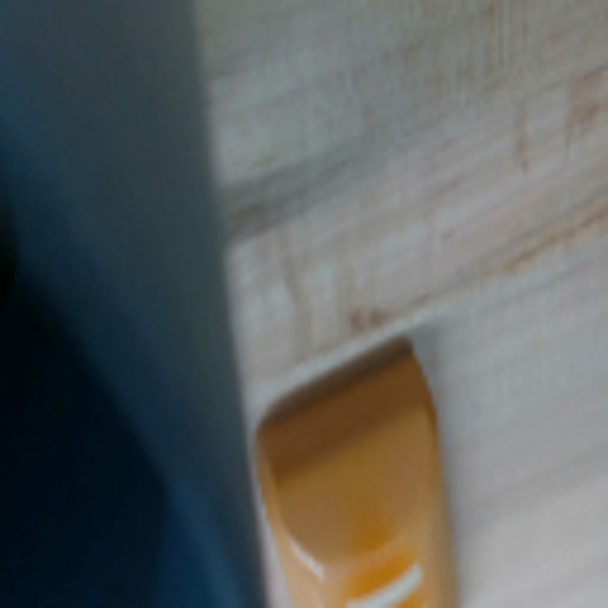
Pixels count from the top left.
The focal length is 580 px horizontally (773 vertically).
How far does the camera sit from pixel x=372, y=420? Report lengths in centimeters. Pixel x=372, y=420 has a depth from the camera of 14.8 centimeters.
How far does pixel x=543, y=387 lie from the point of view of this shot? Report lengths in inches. The distance between the lens and pixel x=543, y=387 is 6.8 inches.
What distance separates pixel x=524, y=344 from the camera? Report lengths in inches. Pixel x=524, y=344 is at a depth of 6.4 inches.
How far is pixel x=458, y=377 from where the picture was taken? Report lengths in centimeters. The range from the camera to pixel x=458, y=377 is 16.1 centimeters.
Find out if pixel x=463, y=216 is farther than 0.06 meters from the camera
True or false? True
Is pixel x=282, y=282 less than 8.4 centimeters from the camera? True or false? False
